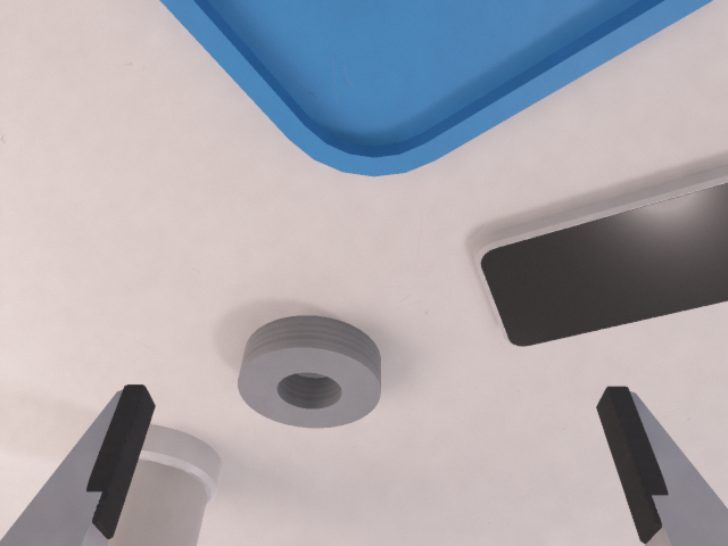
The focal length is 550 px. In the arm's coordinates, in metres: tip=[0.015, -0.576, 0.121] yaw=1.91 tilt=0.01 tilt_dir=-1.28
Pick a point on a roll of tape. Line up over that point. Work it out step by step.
Roll of tape: at (311, 354)
Going straight down, the gripper lands at: (376, 170)
Error right in the picture ~ -0.030 m
Error up in the picture ~ -0.085 m
Picture right, in the arm's axes = (cos(yaw), sin(yaw)) = (cos(1.91), sin(1.91)) = (-0.333, 0.943)
Picture up, in the arm's axes = (-sin(yaw), cos(yaw)) = (-0.943, -0.333)
Move = error right * picture right + error up * picture up = -0.030 * (-0.333, 0.943) + (-0.085) * (-0.943, -0.333) = (0.090, 0.000) m
Goal = tip + move = (0.015, -0.576) + (0.090, 0.000) = (0.105, -0.576) m
Distance to move = sqrt(0.090**2 + 0.000**2) = 0.090 m
Lined up before the move (within 0.02 m)? 0.090 >= 0.02, so no
